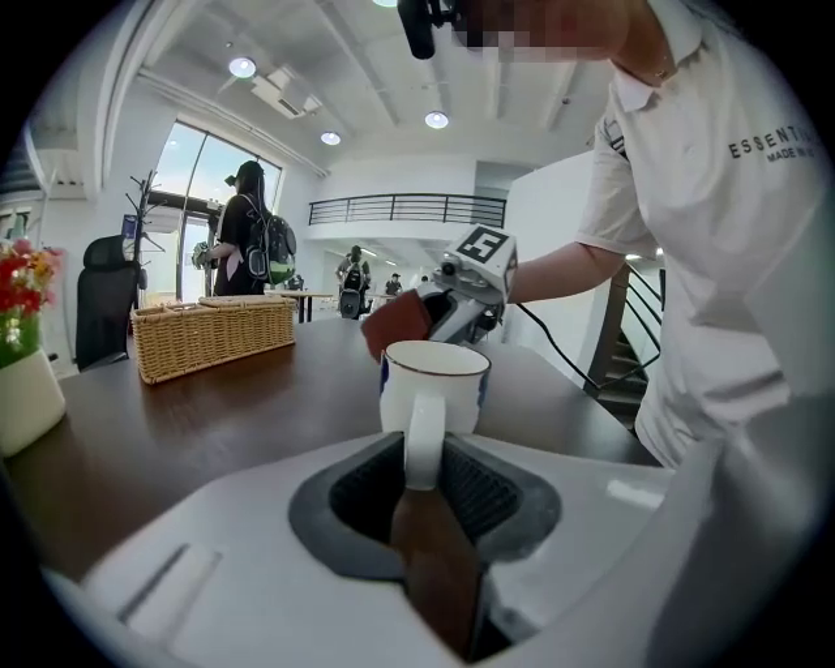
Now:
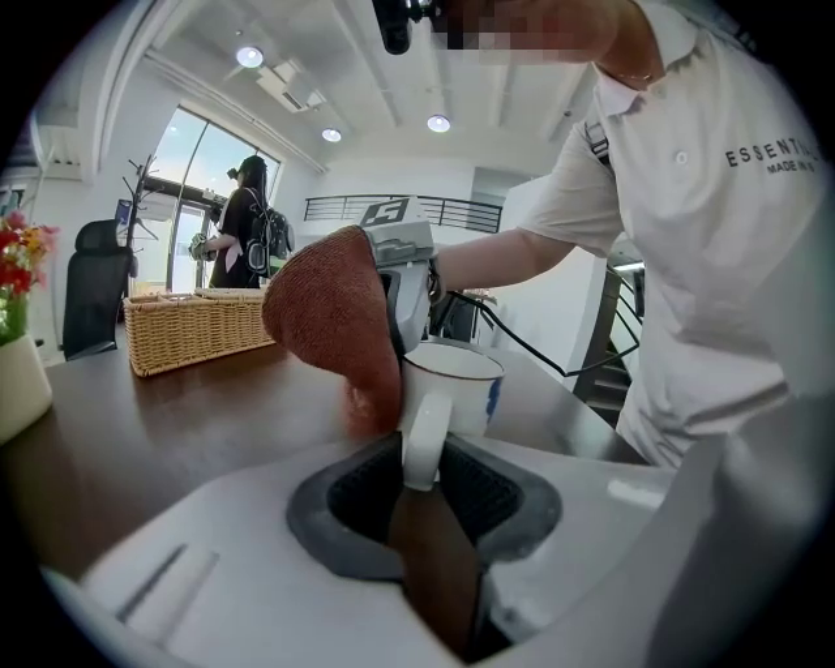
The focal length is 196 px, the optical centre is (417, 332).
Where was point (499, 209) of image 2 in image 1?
[503, 202]
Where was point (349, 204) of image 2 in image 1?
[352, 205]
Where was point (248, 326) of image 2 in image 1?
[251, 332]
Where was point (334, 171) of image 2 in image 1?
[336, 174]
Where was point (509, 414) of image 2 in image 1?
[513, 412]
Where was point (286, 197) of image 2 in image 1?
[289, 202]
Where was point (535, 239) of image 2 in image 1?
moved
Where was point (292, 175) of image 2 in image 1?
[294, 180]
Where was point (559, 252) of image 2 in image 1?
moved
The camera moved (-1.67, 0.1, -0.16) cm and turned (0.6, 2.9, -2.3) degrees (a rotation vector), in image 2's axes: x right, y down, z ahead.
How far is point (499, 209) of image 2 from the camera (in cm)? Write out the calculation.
Match in image 1: (503, 202)
Lens distortion: too large to triangulate
Estimated depth ≈ 447.4 cm
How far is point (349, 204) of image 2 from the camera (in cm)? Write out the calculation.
Match in image 1: (352, 205)
Lens distortion: too large to triangulate
Estimated depth ≈ 521.7 cm
